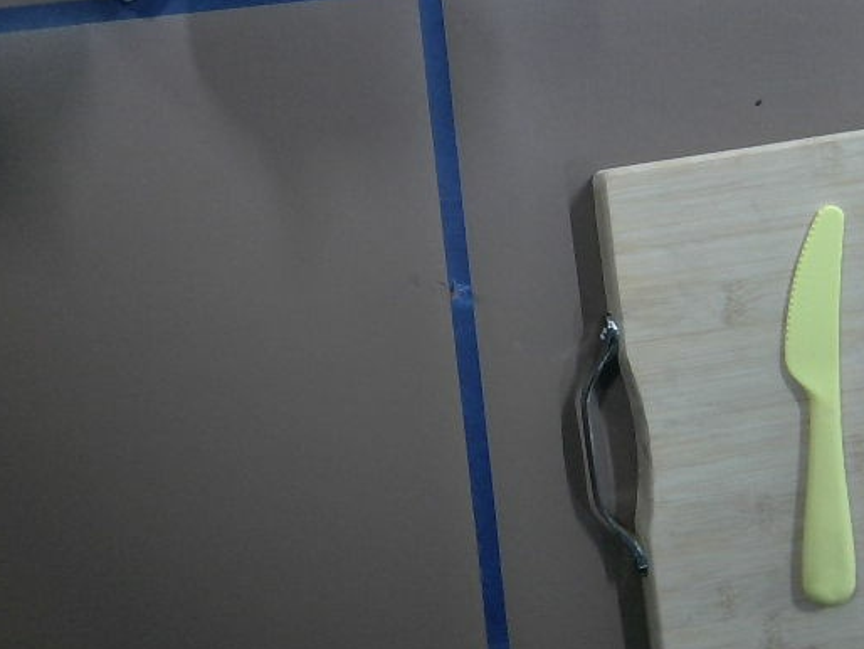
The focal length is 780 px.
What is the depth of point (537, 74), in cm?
33.2
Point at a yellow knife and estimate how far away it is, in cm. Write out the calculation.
Location: (821, 406)
Edges: (811, 219), (825, 604)
Apparent span = √((825 − 811)² + (604 − 219)²) = 385 px
Physical span ≈ 17.0 cm
Depth = focal length × physical span / apparent span = 780 × 17.0 / 385 = 34.4 cm
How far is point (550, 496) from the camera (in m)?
0.350
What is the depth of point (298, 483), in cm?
34.4
